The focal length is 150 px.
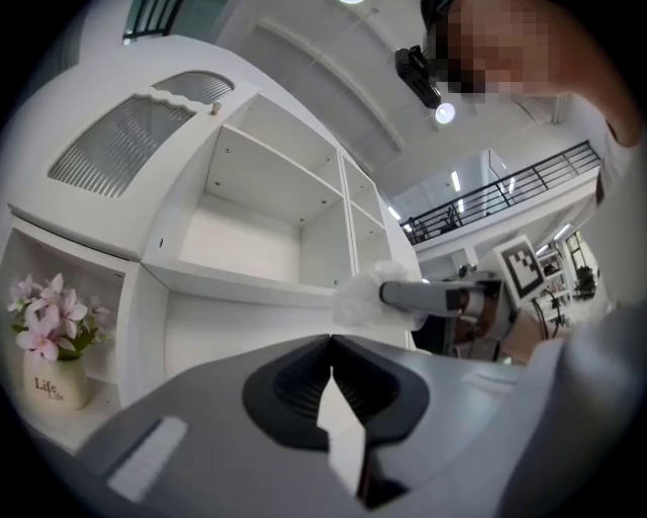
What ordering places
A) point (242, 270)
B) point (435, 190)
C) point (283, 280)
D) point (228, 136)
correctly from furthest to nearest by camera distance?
point (435, 190)
point (283, 280)
point (242, 270)
point (228, 136)

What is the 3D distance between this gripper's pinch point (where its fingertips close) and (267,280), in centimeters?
15.2

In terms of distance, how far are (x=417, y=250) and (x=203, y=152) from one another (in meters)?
4.243

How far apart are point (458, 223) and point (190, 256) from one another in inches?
201.66

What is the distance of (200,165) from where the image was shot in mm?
237

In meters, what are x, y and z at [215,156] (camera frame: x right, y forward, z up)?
(-0.281, 0.293, 0.260)

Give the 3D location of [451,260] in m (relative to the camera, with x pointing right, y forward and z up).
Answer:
(3.964, 4.053, -0.065)

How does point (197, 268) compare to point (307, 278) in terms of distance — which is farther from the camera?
point (307, 278)

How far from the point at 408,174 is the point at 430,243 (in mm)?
2774

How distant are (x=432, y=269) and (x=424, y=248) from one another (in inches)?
69.19

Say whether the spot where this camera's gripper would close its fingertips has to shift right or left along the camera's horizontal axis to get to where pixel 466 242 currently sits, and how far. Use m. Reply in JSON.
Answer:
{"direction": "right", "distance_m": 3.252}

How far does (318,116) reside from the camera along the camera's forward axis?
11.135 feet

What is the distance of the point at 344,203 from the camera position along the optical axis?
1.547 ft

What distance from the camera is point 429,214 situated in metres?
4.073

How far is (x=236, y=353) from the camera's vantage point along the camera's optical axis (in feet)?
1.082

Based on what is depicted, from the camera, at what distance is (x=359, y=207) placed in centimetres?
54.0

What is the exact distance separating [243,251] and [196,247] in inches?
5.38

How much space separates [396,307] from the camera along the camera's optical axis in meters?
0.150

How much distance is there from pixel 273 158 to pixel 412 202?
21.544ft

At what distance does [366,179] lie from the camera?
748 millimetres

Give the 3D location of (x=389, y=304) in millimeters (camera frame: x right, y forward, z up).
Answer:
(66, 149, -48)

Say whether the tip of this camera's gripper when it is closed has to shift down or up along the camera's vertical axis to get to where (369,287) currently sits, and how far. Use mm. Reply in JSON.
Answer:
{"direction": "up", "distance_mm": 21}

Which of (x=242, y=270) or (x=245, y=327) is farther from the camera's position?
(x=242, y=270)

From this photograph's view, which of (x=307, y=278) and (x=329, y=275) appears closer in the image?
(x=329, y=275)

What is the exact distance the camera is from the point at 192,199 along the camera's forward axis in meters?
0.285

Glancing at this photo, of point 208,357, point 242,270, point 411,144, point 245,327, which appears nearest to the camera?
point 208,357

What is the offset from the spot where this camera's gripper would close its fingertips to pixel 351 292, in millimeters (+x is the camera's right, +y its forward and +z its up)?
(21, 64, 13)
